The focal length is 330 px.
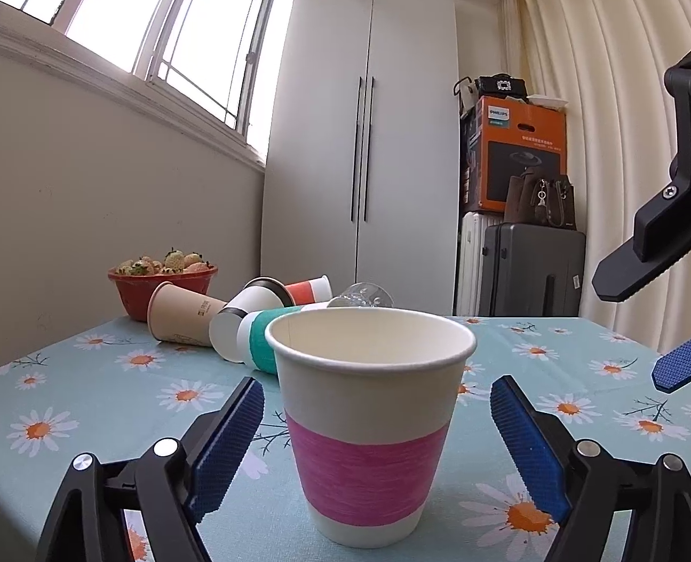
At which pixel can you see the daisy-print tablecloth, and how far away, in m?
(111, 406), 0.194 m

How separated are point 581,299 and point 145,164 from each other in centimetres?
155.9

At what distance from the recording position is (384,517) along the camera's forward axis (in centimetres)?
9.8

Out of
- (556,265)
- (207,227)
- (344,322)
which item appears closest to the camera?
(344,322)

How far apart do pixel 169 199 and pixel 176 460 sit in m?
1.05

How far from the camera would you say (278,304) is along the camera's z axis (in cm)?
35.3

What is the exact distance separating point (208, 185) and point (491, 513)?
4.235 feet

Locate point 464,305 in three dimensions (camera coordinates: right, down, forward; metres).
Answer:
(0.579, 0.120, 1.536)

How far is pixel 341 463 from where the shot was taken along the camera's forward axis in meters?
0.09

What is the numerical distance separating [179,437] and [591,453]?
214 mm

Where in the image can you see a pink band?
(369, 484)

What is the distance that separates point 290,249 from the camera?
168.2cm

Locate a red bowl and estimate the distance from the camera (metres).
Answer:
(133,295), 0.394 metres

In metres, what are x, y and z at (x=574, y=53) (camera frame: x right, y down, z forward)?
(0.946, -1.011, 0.904)

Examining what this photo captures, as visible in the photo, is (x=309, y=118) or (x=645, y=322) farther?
(x=309, y=118)

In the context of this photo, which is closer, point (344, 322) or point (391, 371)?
point (391, 371)

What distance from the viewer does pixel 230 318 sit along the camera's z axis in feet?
0.98

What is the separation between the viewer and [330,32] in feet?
4.95

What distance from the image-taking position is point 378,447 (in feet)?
0.29

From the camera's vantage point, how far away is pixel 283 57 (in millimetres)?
1554
